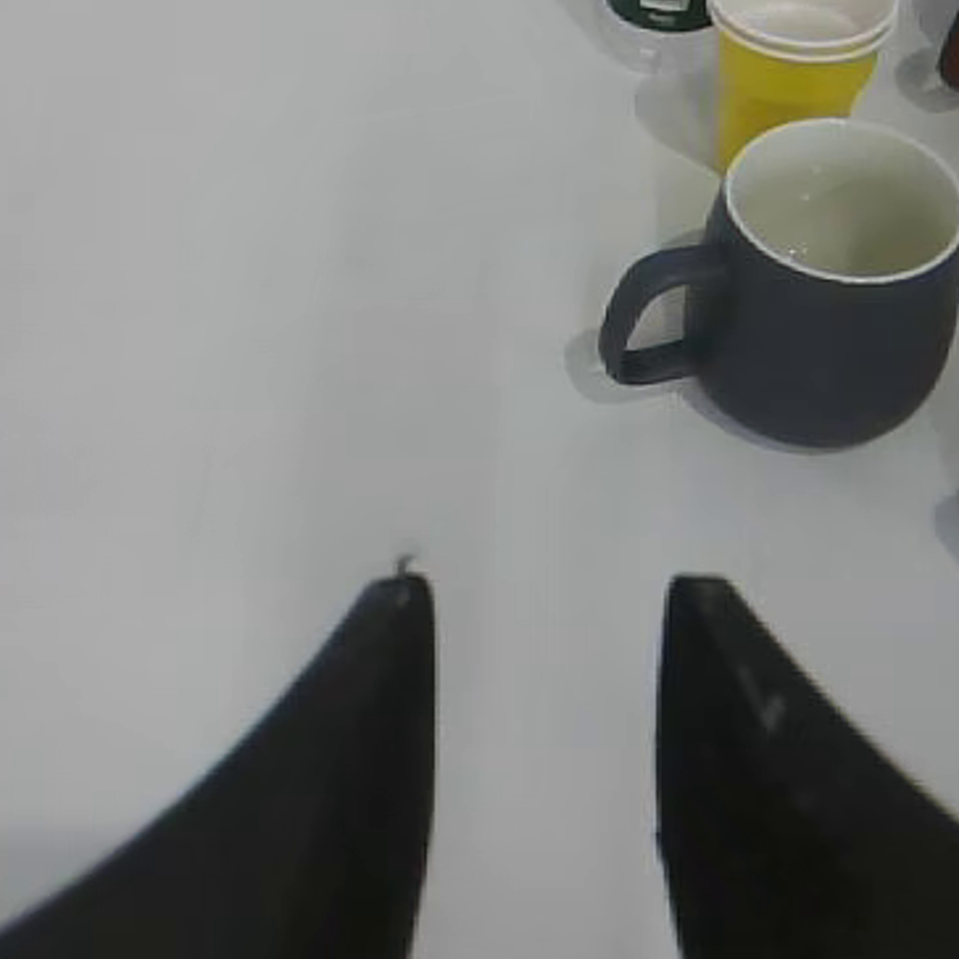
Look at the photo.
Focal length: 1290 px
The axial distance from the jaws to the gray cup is 26.5 centimeters.
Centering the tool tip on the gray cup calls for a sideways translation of 9.0 centimeters to the right.
